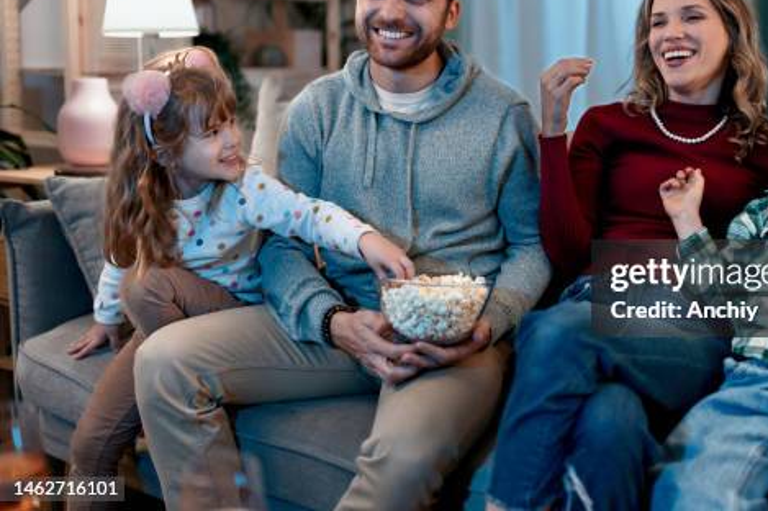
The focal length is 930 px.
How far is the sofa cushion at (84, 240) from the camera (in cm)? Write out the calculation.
Edges: (93, 176), (91, 295)
Physical size ~ 23.2 cm
Apparent size = sqrt((93 - 91)**2 + (295 - 176)**2) = 119 px
Distance = focal length * physical size / apparent size = 930 * 23.2 / 119 = 181.3 cm
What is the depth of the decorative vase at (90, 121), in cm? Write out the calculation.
Edges: (91, 76), (80, 166)
Physical size ~ 25.2 cm
Apparent size = sqrt((91 - 80)**2 + (166 - 76)**2) = 91 px
Distance = focal length * physical size / apparent size = 930 * 25.2 / 91 = 257.5 cm
